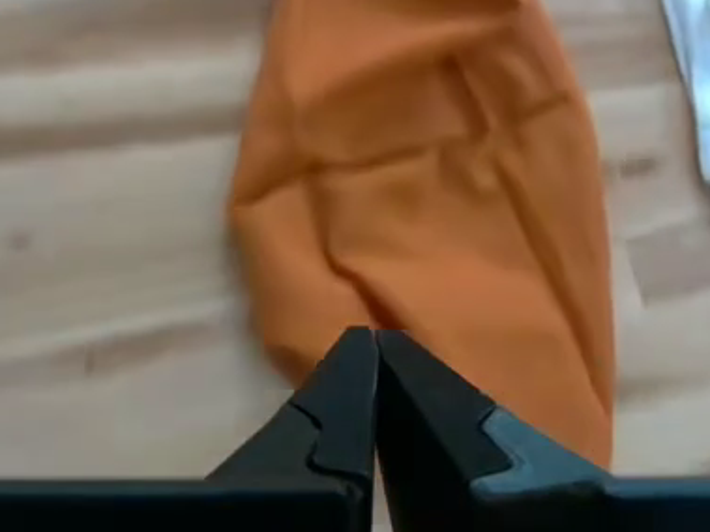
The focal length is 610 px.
Depth to the surface at (426,42), please.
a. 75.0 centimeters
b. 47.2 centimeters
c. 18.7 centimeters
d. 29.7 centimeters
d

Depth to the surface at (516,338), please.
a. 17.6 centimeters
b. 30.2 centimeters
c. 10.2 centimeters
b

Depth to the surface at (235,206), please.
a. 27.9 centimeters
b. 17.5 centimeters
a

Depth to the surface at (0,205), please.
a. 26.3 centimeters
b. 50.7 centimeters
c. 189.0 centimeters
d. 97.9 centimeters
a

